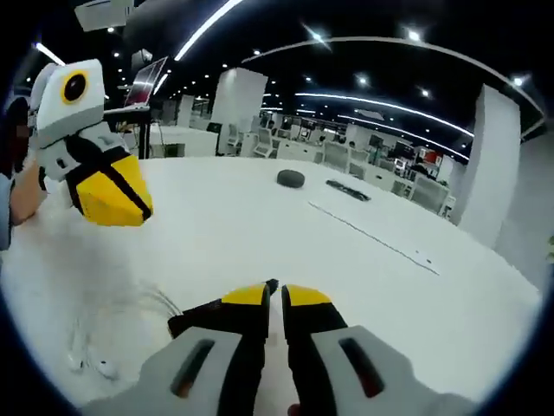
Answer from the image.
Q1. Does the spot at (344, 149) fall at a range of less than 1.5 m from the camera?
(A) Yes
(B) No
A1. (B) No

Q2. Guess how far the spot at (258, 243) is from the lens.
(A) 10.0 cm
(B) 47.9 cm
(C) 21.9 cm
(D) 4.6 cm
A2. (C) 21.9 cm

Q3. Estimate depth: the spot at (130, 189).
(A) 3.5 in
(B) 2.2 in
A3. (A) 3.5 in

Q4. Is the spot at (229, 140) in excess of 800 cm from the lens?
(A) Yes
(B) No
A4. (B) No

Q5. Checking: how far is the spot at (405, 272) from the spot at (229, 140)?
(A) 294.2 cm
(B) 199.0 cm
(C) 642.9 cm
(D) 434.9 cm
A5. (D) 434.9 cm

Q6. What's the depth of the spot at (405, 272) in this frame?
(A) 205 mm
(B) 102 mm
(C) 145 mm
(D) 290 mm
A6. (A) 205 mm

